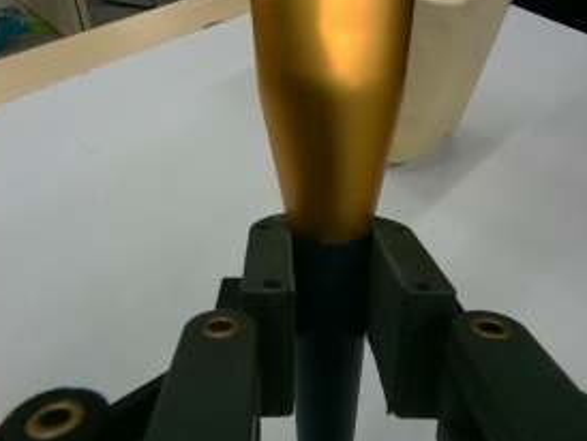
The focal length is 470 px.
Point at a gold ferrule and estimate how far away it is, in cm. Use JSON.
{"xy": [330, 26], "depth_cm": 7.0}
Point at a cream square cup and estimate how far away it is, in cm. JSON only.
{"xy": [435, 103], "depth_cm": 26.6}
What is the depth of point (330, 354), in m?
0.088
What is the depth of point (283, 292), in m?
0.067
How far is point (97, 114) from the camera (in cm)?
32.2
